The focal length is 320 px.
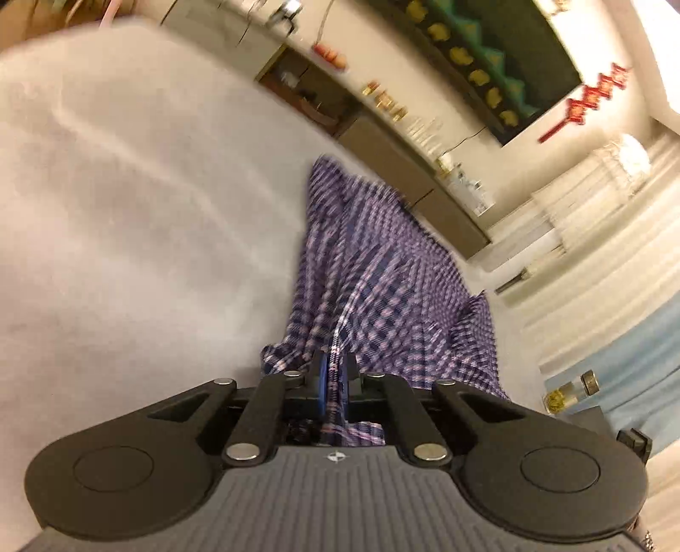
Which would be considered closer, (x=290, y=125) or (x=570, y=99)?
(x=290, y=125)

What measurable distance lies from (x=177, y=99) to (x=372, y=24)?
5.510 feet

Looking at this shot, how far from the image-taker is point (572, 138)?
5.601 ft

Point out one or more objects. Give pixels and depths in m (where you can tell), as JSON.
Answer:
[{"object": "long sideboard", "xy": [425, 187], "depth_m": 1.714}, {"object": "red ornament", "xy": [595, 98]}, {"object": "plaid shirt", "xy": [369, 271]}, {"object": "dark wall hanging", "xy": [488, 55], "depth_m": 1.320}, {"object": "grey bench", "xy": [127, 212], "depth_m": 0.177}, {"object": "small jar", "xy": [569, 390], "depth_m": 0.677}]

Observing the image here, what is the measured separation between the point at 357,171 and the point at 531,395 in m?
0.568

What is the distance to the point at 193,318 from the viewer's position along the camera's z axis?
17.7 cm

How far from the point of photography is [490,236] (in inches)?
76.28

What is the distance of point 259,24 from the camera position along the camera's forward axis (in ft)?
3.545

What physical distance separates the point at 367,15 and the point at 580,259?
215.5cm

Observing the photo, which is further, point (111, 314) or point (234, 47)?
point (234, 47)

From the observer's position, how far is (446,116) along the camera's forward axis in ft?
5.679

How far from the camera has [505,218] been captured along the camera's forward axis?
2.107 metres

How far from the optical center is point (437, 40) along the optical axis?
1.300 metres

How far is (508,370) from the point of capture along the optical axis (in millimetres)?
516

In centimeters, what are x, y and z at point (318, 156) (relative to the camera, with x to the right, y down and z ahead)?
(-2.5, -19.2, 44.6)

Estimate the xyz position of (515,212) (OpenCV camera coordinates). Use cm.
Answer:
(131.5, -54.7, 204.0)

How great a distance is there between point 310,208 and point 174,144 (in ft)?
0.511
